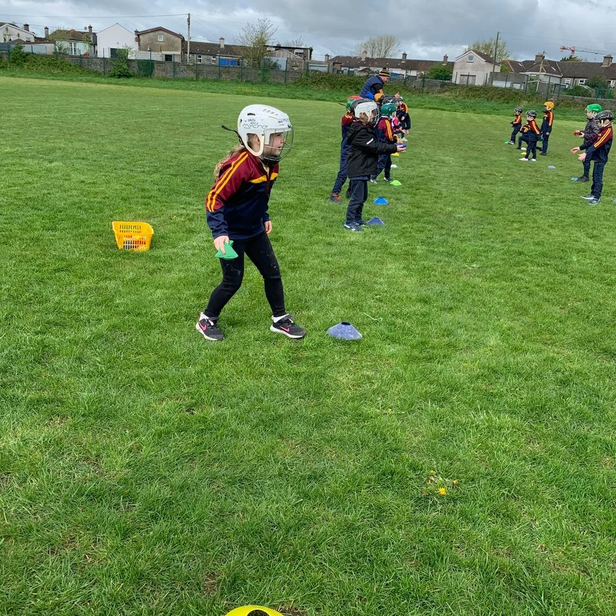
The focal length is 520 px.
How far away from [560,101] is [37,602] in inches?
1841

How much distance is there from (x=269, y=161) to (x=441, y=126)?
24548 millimetres

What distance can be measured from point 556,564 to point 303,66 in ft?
241

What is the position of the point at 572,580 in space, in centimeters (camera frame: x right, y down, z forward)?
(127, 131, 249)

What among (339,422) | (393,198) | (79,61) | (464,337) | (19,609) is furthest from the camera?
(79,61)

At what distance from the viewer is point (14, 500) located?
2730 millimetres

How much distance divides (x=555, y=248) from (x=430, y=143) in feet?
42.0

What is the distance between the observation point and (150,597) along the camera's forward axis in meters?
2.30

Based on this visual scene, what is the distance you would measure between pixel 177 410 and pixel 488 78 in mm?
64931

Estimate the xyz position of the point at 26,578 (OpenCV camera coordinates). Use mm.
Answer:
(-1265, 1219, 2327)

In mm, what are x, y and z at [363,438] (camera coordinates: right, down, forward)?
(360, 858, 3395)

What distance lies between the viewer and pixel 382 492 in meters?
2.96

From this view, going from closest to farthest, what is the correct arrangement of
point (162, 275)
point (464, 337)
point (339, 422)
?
point (339, 422)
point (464, 337)
point (162, 275)

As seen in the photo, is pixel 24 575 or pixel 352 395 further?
pixel 352 395

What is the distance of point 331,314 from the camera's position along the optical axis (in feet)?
17.1

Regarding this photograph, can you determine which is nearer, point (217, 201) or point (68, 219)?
point (217, 201)

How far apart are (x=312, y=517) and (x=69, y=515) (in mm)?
1263

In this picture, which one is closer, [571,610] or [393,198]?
[571,610]

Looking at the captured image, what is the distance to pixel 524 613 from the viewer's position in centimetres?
233

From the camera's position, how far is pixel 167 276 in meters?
5.87

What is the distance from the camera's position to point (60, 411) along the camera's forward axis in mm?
3440

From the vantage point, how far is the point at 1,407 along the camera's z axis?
343 cm

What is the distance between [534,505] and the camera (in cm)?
292
